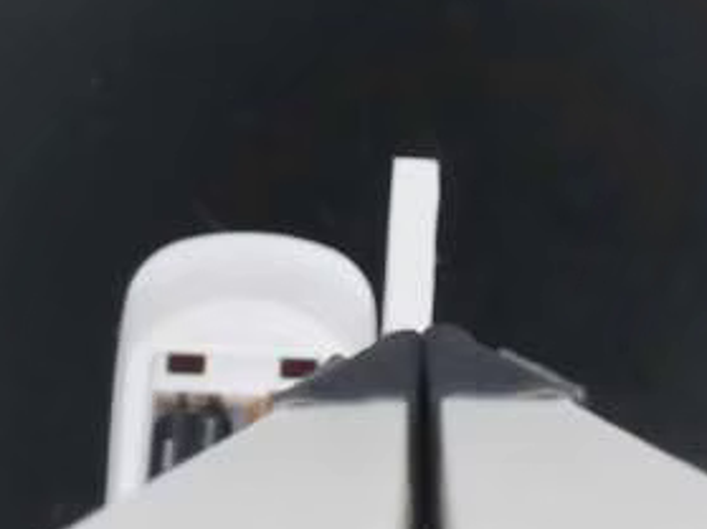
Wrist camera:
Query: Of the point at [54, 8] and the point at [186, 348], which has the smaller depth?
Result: the point at [186, 348]
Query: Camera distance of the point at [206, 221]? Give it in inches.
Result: about 12.6 inches
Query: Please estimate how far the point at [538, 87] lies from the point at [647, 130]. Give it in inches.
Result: about 0.9 inches
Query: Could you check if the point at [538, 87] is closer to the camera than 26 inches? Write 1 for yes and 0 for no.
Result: 1
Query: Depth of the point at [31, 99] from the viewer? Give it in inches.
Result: about 13.0 inches
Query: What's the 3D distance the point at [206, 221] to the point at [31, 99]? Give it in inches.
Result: about 1.7 inches
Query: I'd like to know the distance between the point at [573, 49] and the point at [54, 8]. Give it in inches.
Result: about 4.2 inches
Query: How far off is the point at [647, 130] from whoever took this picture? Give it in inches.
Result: about 12.9 inches
